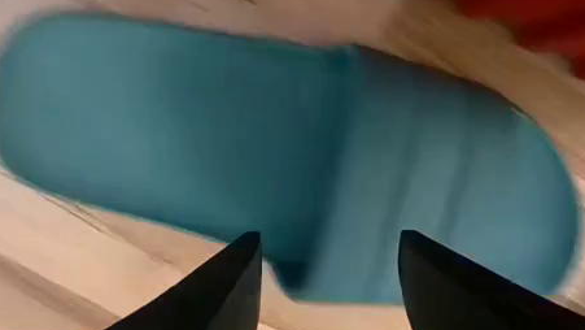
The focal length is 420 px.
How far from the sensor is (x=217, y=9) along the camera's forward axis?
191mm

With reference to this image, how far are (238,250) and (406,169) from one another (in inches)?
4.65

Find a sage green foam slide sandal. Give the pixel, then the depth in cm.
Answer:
[288,164], 19.9 cm

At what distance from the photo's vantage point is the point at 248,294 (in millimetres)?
83

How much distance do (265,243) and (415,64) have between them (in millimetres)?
110

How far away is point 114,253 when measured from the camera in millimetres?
208

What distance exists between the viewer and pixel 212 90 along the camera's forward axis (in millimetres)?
195

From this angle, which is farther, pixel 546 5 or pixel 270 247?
pixel 270 247

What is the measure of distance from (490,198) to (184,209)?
0.476 feet

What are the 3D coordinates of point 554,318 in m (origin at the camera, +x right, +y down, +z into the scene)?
(0.040, 0.023, 0.063)

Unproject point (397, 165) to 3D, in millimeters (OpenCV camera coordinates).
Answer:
(47, 0, 189)

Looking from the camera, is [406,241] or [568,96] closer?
[406,241]

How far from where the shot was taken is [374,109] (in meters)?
0.18

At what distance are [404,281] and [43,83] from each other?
0.18 meters

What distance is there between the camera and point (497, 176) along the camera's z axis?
0.20m

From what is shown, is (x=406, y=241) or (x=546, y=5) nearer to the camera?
(x=406, y=241)

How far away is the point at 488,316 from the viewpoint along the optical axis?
0.07 metres

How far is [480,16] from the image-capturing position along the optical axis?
191mm
